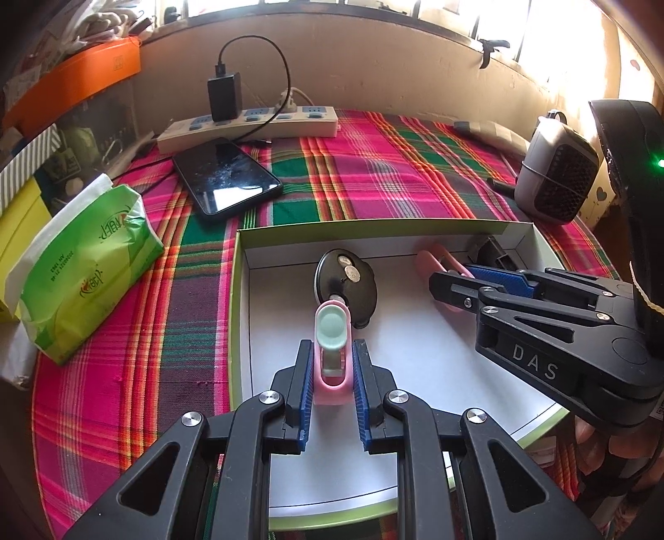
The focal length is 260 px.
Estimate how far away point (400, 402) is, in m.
0.07
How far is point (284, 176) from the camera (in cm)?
23.2
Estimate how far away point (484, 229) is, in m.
0.17
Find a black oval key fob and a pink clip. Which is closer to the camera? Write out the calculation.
Black oval key fob: at (342, 274), depth ≈ 13.8 cm
Pink clip: at (333, 355), depth ≈ 11.0 cm
Depths: 11.0 < 13.8
Closer: pink clip
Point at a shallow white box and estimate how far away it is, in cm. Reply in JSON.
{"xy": [333, 484], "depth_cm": 9.4}
